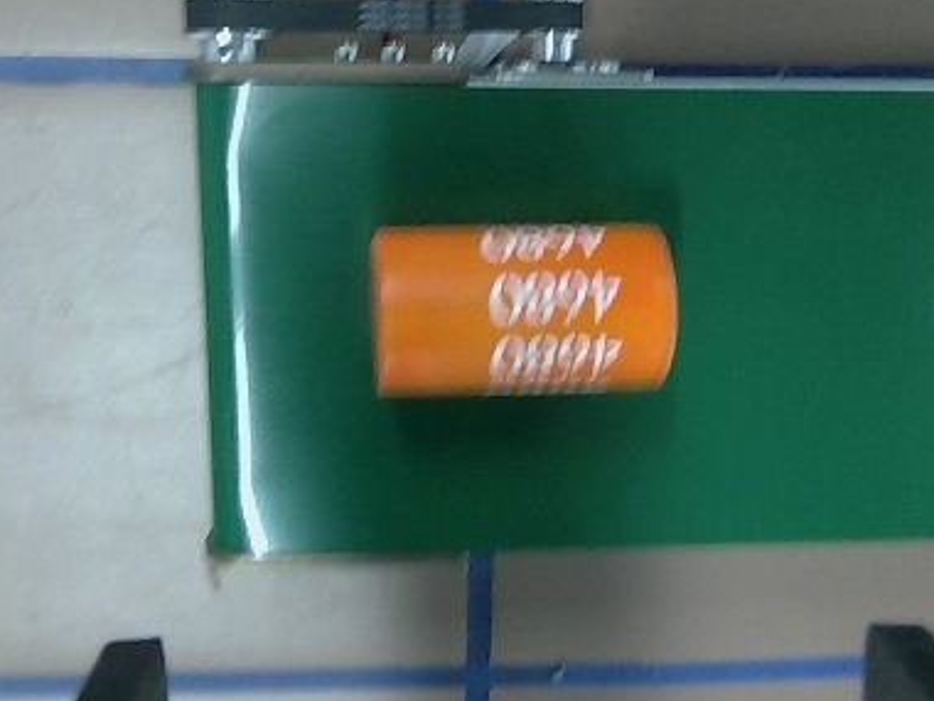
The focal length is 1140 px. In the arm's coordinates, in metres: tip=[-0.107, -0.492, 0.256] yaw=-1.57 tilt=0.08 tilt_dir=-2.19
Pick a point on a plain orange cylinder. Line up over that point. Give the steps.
Plain orange cylinder: at (505, 306)
Where the gripper would land: (429, 371)
Error right in the image ≈ 0.021 m
Error up in the image ≈ 0.018 m
Image right, in the arm's axes = (cos(yaw), sin(yaw)) = (cos(-1.57), sin(-1.57)) = (0.001, -1.000)
Image up, in the arm's axes = (-sin(yaw), cos(yaw)) = (1.000, 0.001)
Move = error right * image right + error up * image up = 0.021 * (0.001, -1.000) + 0.018 * (1.000, 0.001) = (0.018, -0.021) m
New position = tip + move = (-0.107, -0.492) + (0.018, -0.021) = (-0.089, -0.513) m
Length of the move = sqrt(0.018^2 + (-0.021)^2) = 0.028 m
Already lined up (within 0.02 m)? 0.028 >= 0.02, so no
